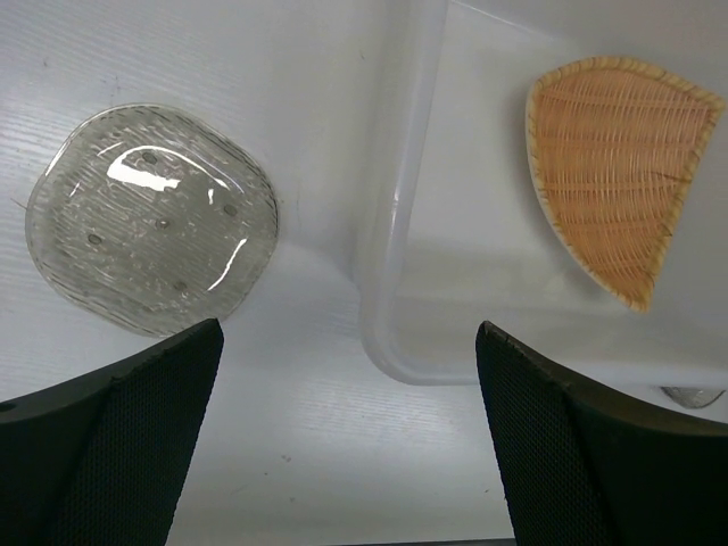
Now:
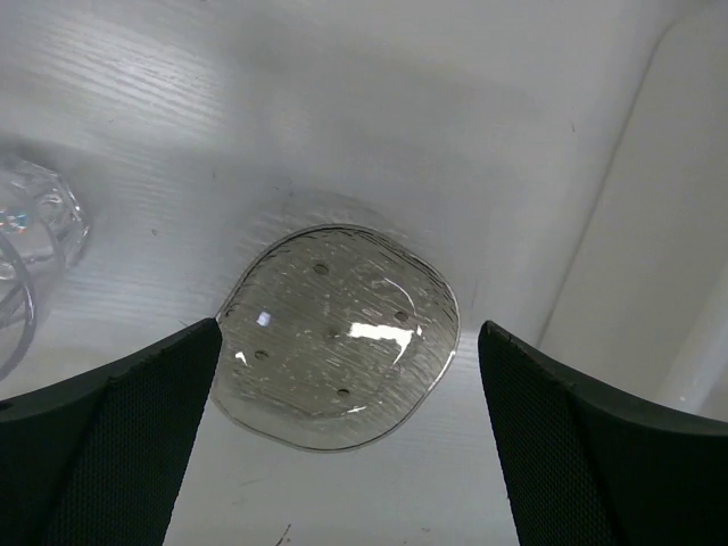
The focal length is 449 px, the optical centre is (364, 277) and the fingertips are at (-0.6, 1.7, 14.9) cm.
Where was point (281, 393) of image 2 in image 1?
[118, 283]
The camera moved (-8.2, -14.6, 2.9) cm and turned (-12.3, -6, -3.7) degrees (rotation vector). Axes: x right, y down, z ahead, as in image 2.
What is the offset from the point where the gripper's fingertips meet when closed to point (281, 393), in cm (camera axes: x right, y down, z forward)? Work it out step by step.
Match in image 1: (118, 283)
Lens distortion: small
With the camera's turn undone = (118, 283) rotated by (12.3, 6, 3.7) degrees = (174, 173)
Disparity in y = 173 - 393 = -220 px
Pixels from centre = 173 - 277 = -104 px
Depth = (focal length * move down - pixels from centre * move ahead) / disparity = (449 * (-14.6) - (-104) * 2.9) / (-220) = (-6555.4 - (-301.6)) / (-220) = -6253.8 / (-220) = 28.4 cm
Right of the camera = (x - centre x) * depth / focal length = (281 - 364) * 28.4 / 449 = -5.2 cm
Down from the camera = (y - centre y) * depth / focal length = (393 - 277) * 28.4 / 449 = 7.3 cm
Offset = (right, down, depth) - fingertips = (-5.2, 7.3, 28.4) - (-0.6, 1.7, 14.9) = (-4.6, 5.6, 13.5) cm
Between the fingers? no
